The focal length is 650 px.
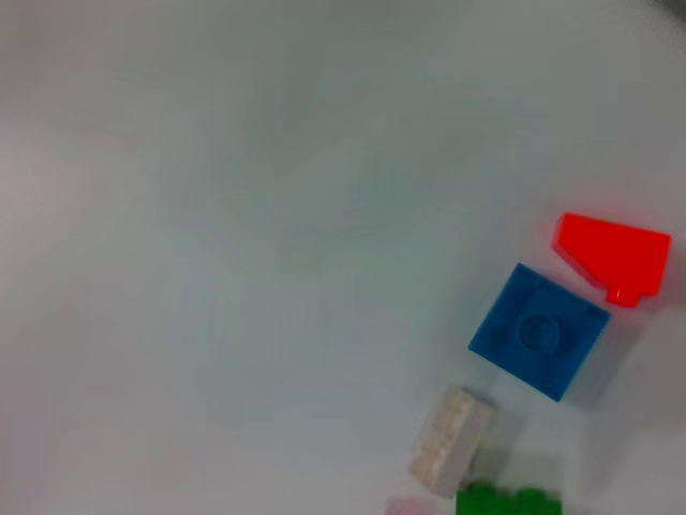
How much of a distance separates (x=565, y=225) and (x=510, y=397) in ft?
0.19

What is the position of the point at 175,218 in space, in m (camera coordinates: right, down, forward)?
(-0.063, -0.016, 0.237)

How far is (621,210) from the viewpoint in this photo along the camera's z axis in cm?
21.3

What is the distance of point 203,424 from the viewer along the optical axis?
22.7 centimetres

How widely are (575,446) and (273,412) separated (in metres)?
0.10

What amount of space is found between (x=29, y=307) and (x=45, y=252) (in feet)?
0.07

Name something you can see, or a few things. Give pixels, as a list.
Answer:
- green block [509, 501]

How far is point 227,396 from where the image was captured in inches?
8.94

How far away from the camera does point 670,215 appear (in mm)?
211

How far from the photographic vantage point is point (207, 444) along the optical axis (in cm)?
22.6

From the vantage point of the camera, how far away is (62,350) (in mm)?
238

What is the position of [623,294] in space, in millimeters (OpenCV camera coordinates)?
(84, 10, 202)

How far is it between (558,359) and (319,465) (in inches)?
3.38

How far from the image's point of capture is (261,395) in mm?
225

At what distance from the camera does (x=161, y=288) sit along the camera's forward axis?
0.23 metres
